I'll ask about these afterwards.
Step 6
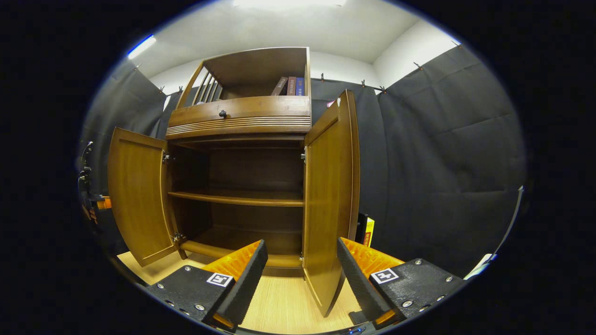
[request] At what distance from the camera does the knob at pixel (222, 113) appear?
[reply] Depth: 0.433 m.
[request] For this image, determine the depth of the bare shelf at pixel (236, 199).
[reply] The depth is 0.473 m.
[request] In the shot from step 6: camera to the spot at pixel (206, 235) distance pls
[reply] That's 0.610 m.
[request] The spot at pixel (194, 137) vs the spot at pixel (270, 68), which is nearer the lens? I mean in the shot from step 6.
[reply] The spot at pixel (194, 137), by the look of it.
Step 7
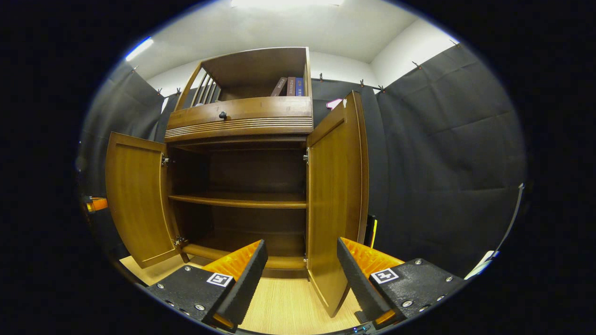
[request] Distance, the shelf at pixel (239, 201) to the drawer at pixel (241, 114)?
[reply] Approximately 0.329 m.
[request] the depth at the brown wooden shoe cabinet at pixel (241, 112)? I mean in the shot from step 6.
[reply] Its depth is about 0.459 m.
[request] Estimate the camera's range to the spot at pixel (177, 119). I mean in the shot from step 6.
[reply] Around 0.442 m.
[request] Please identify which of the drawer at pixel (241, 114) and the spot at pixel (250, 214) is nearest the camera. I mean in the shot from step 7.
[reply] Should be the drawer at pixel (241, 114).
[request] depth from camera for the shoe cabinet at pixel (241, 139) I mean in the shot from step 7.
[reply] 0.460 m or so.
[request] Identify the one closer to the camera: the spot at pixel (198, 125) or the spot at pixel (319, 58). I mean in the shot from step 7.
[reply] The spot at pixel (198, 125) is closer to the camera.
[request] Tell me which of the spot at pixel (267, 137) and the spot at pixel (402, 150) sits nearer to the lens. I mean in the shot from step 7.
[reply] The spot at pixel (267, 137).
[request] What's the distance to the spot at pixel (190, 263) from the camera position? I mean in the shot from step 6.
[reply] Maybe 0.428 m.
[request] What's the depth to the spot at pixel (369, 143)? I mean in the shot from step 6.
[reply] About 1.024 m.
